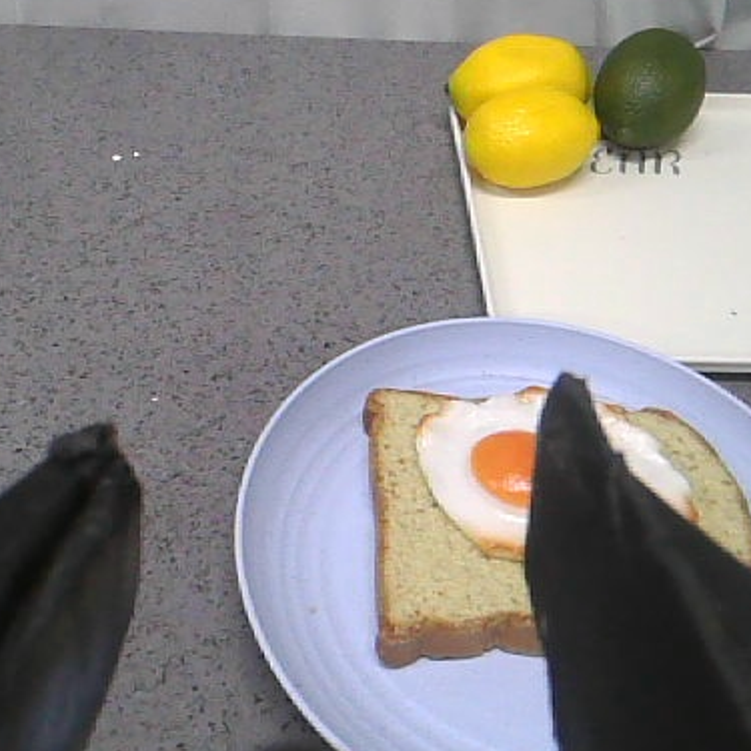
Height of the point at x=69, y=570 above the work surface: 0.25 metres.
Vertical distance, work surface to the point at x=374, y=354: 0.03 metres.
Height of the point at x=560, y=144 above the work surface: 0.04 metres.
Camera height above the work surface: 0.32 metres.
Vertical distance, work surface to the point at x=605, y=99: 0.04 metres.
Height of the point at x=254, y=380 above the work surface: 0.00 metres.
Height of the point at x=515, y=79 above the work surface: 0.05 metres.
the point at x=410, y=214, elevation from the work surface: 0.00 metres.
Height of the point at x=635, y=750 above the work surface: 0.24 metres.
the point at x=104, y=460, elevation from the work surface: 0.25 metres.
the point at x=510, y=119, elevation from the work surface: 0.05 metres.
